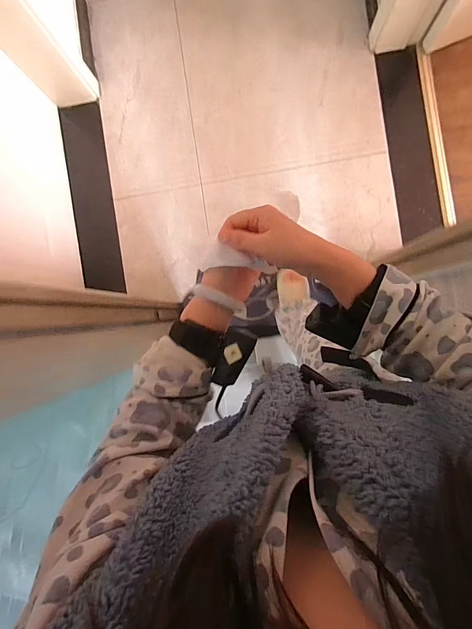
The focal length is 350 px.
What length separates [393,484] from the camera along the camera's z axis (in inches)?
7.77

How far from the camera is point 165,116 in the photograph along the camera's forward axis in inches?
53.41

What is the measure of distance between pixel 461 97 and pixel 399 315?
143.3 cm

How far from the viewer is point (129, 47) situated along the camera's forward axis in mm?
1385

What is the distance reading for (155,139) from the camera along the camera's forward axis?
1.36 metres

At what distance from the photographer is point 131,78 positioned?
4.533 feet

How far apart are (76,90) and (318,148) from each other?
3.012 ft

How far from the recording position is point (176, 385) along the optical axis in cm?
38.5

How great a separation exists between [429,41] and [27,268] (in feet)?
5.18

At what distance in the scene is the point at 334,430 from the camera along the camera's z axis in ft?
0.83

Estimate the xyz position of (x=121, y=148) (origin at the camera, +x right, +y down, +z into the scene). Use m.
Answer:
(-0.453, -0.660, 1.378)

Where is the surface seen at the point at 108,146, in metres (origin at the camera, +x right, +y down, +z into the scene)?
(-0.511, -0.672, 1.388)

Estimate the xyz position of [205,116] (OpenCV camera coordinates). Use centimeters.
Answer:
(-12.0, -77.4, 135.2)

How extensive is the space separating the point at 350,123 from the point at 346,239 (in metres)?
0.43

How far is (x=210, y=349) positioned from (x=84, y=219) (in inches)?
47.62

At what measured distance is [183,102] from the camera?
4.446ft

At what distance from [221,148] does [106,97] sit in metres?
0.51

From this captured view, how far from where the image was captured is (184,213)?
135.6 cm
